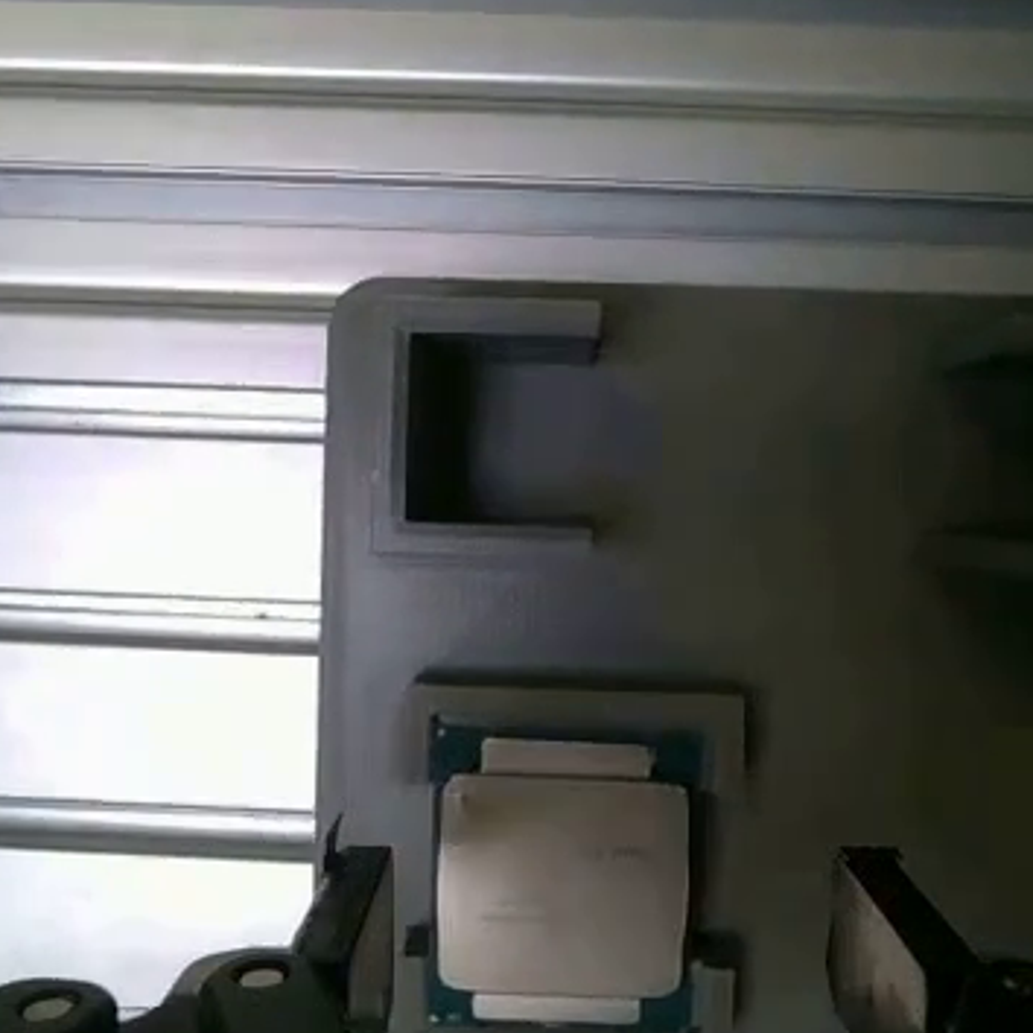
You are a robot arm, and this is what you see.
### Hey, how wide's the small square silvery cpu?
4.2 cm

